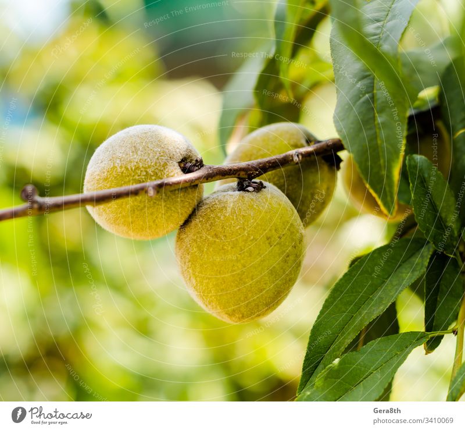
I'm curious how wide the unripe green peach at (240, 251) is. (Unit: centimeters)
4.2 centimeters.
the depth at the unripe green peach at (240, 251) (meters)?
0.228 meters.
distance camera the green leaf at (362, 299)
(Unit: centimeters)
24.0 centimeters.
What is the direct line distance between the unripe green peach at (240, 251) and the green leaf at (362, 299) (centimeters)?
4.6 centimeters.
